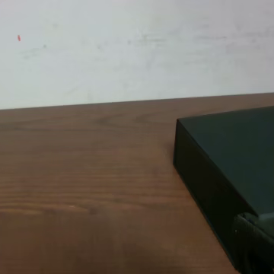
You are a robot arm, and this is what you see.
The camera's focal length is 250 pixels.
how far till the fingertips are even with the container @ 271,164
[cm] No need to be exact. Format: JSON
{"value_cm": 14}
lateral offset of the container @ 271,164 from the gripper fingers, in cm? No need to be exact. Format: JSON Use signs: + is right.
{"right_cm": 16}
